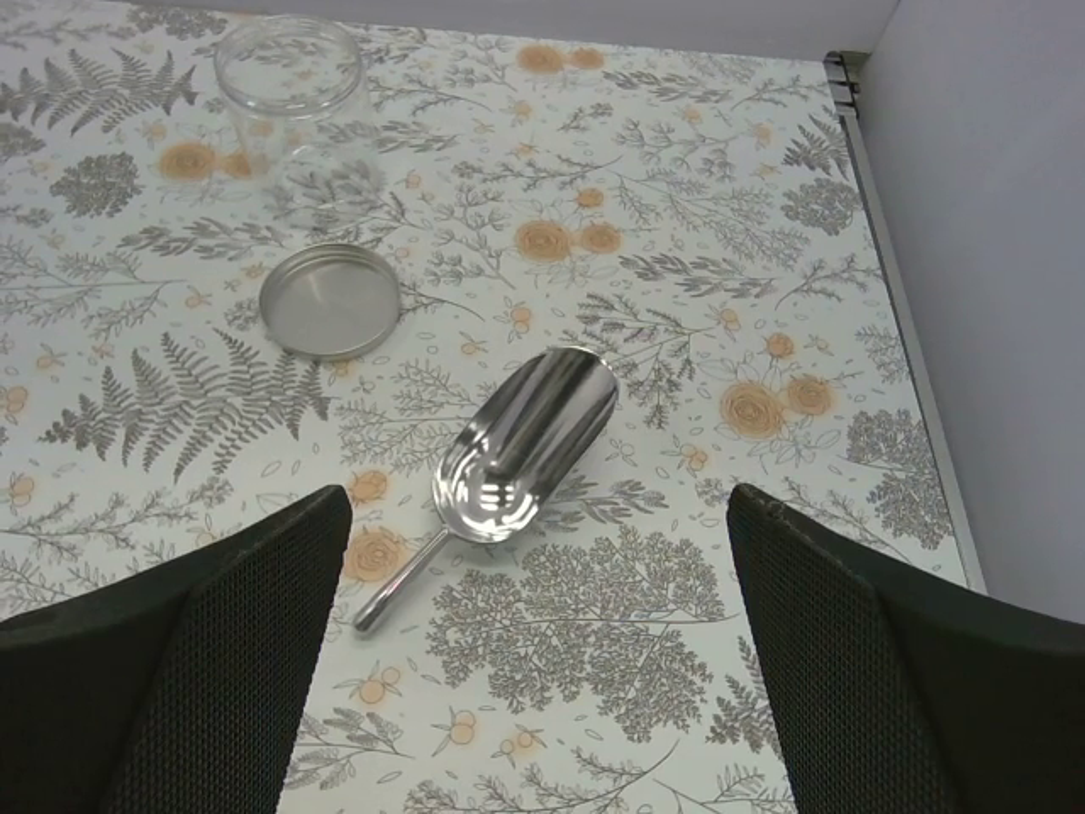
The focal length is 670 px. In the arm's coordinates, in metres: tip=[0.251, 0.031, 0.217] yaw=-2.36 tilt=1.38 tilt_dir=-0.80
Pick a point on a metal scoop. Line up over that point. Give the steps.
Metal scoop: at (545, 416)
Going straight down, the gripper lands at: (512, 655)
Error right in the image ≈ 0.013 m
Error up in the image ≈ 0.108 m
Image right, in the arm's axes = (cos(yaw), sin(yaw)) = (cos(-2.36), sin(-2.36)) = (-0.710, -0.704)
Image up, in the arm's axes = (-sin(yaw), cos(yaw)) = (0.704, -0.710)
Move = error right × image right + error up × image up = 0.013 × (-0.710, -0.704) + 0.108 × (0.704, -0.710) = (0.067, -0.086) m
New position = tip + move = (0.251, 0.031) + (0.067, -0.086) = (0.318, -0.055) m
Distance to move = √(0.067² + (-0.086)²) = 0.109 m
Lined up before moving (within 0.02 m)? 0.109 ≥ 0.02, so no
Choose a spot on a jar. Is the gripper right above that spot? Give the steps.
Jar: at (289, 72)
Going straight down, the gripper lands at: (512, 655)
Error right in the image ≈ -0.158 m
Error up in the image ≈ 0.351 m
Image right, in the arm's axes = (cos(yaw), sin(yaw)) = (cos(-2.36), sin(-2.36)) = (-0.710, -0.704)
Image up, in the arm's axes = (-sin(yaw), cos(yaw)) = (0.704, -0.710)
Move = error right × image right + error up × image up = -0.158 × (-0.710, -0.704) + 0.351 × (0.704, -0.710) = (0.359, -0.138) m
New position = tip + move = (0.251, 0.031) + (0.359, -0.138) = (0.610, -0.107) m
Distance to move = √(0.359² + (-0.138)²) = 0.385 m
Lined up (within 0.02 m)? 0.385 ≥ 0.02, so no
